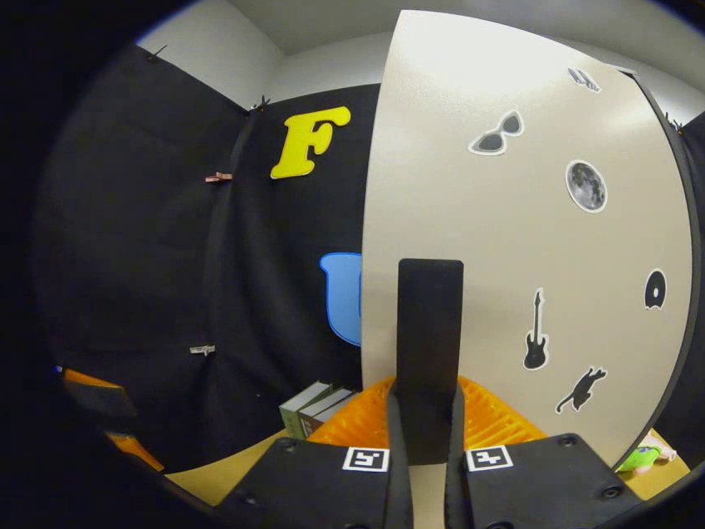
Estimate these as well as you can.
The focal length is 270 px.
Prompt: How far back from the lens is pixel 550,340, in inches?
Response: Approximately 5.0 in.

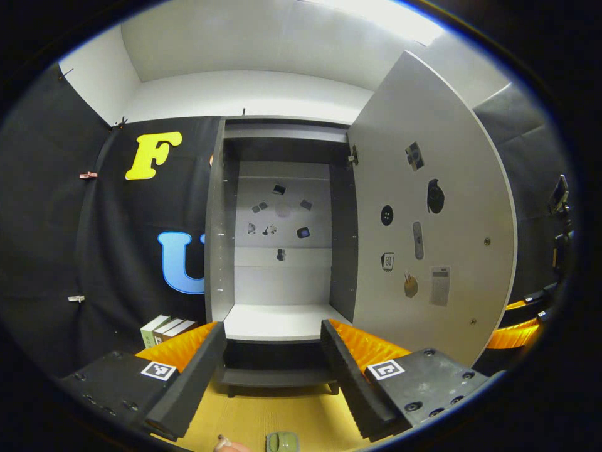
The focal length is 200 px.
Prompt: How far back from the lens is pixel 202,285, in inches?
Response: Approximately 30.2 in.

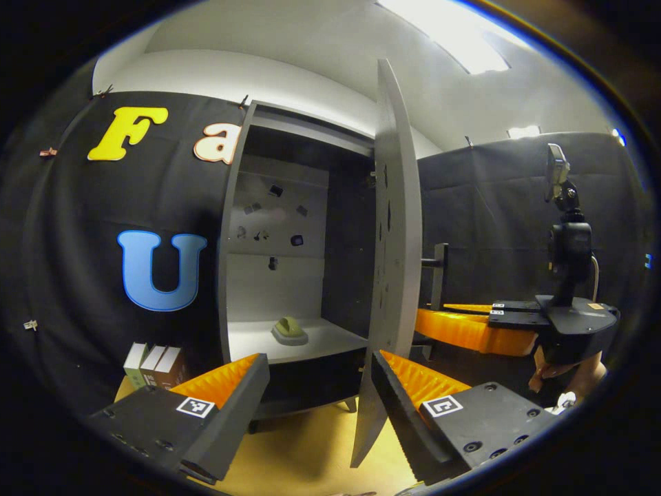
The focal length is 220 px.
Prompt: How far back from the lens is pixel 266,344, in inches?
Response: Approximately 18.4 in.

